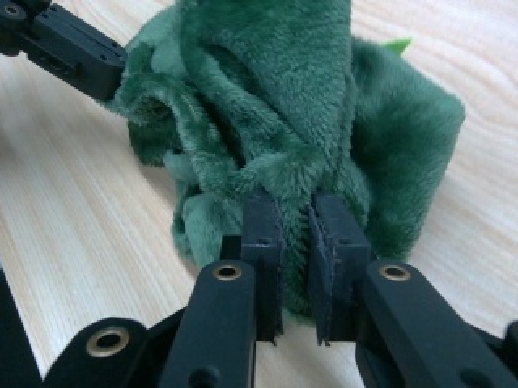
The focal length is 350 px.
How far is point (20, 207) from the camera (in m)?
0.200
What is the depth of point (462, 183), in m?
0.152
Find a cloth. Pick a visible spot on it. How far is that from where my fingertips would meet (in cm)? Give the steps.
Where the fingertips would meet: pixel (286, 214), depth: about 11.2 cm
Cloth: pixel (272, 104), depth: about 10.0 cm
Forward = object depth - fingertip depth = 10.0 - 11.2 = -1.2 cm
Right of the fingertips: about -0.5 cm
Down from the fingertips: about -3.2 cm
Total distance = sqrt(forward^2 + right^2 + down^2) = sqrt((-1.2)^2 + (-0.5)^2 + (-3.2)^2) = 3.5 cm
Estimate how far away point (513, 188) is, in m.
0.146
